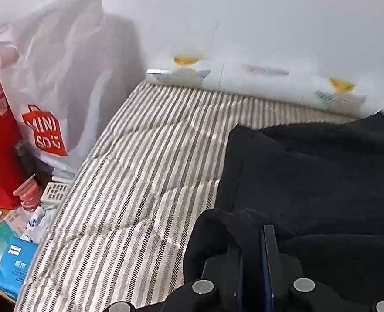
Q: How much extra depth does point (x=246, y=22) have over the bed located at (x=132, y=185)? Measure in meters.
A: Point (x=246, y=22) sits 0.091 m further back.
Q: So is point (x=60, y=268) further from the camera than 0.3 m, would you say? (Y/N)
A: N
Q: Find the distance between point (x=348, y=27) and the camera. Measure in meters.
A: Close to 0.321 m.
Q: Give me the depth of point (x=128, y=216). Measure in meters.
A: Roughly 0.243 m.
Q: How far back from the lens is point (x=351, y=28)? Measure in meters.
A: 0.320 m, roughly.
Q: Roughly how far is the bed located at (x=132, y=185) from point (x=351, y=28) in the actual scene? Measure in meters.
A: I'd say 0.374 m.
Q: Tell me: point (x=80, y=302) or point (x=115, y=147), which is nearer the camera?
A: Looks like point (x=80, y=302).
